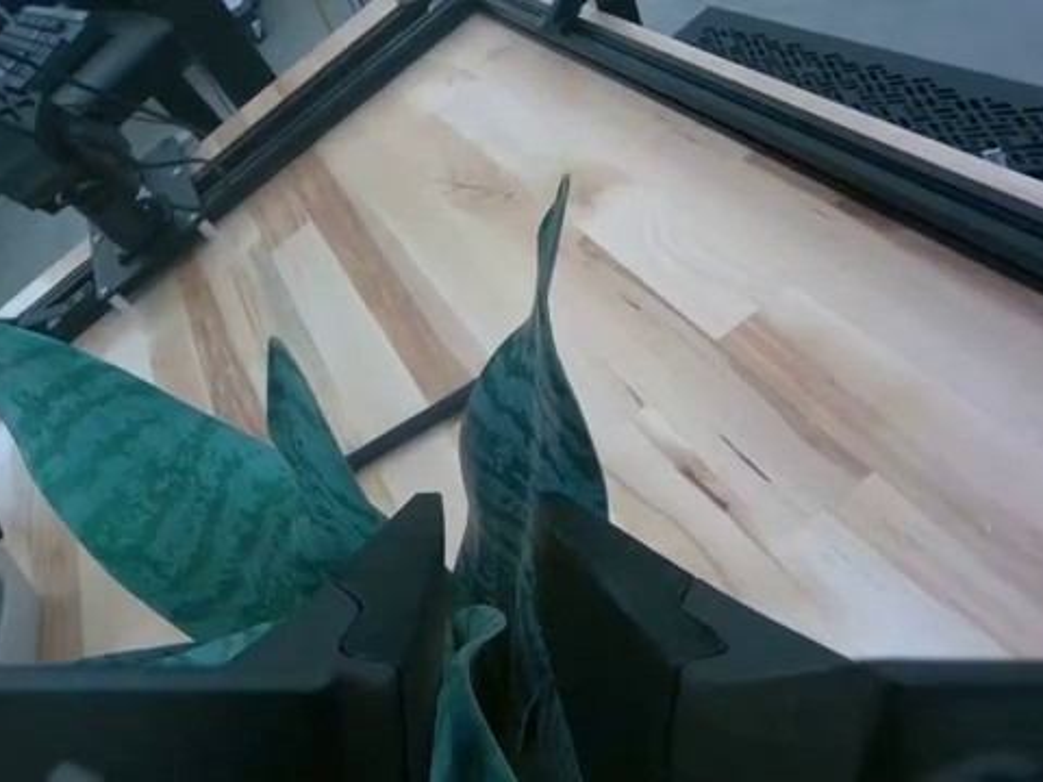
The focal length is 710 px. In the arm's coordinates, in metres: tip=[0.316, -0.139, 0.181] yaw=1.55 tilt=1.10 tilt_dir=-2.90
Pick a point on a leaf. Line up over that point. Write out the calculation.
Leaf: at (172, 492)
Where the gripper would land: (702, 762)
Gap right in the picture ≈ -0.079 m
Gap up in the picture ≈ 0.028 m
Picture right, in the arm's axes = (cos(yaw), sin(yaw)) = (cos(1.55), sin(1.55)) = (0.021, 1.000)
Picture up, in the arm's axes = (-sin(yaw), cos(yaw)) = (-1.000, 0.021)
Move = gap right * picture right + gap up * picture up = -0.079 * (0.021, 1.000) + 0.028 * (-1.000, 0.021) = (-0.030, -0.078) m
Goal = tip + move = (0.316, -0.139) + (-0.030, -0.078) = (0.286, -0.217) m
Distance to move = sqrt((-0.030)^2 + (-0.078)^2) = 0.084 m
Lined up already (within 0.02 m)? 0.084 >= 0.02, so no
